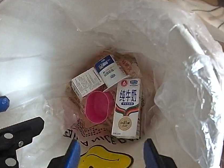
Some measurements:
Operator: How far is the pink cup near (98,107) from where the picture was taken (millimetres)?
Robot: 350 mm from the camera.
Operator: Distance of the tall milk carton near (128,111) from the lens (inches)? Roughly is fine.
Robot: About 13 in from the camera.
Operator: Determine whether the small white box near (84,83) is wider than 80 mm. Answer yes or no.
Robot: no
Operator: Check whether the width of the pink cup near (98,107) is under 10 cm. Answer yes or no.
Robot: yes
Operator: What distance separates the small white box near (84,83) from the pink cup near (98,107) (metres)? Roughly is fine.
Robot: It's about 0.06 m.
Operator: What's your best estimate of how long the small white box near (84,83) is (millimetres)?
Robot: That's around 66 mm.
